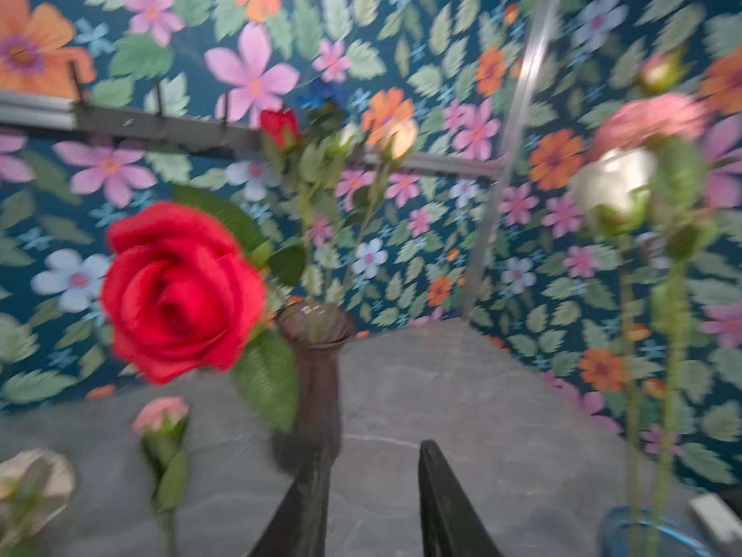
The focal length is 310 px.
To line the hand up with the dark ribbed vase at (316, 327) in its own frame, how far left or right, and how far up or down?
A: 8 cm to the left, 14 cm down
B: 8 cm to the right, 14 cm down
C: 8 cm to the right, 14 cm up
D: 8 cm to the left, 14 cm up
A
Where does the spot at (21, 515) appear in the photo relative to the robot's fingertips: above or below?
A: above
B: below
B
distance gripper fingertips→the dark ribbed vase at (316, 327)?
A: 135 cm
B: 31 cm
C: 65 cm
B
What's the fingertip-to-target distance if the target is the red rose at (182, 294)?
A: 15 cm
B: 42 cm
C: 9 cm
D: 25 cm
C
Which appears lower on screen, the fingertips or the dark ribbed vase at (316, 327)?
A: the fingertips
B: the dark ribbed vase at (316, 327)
A
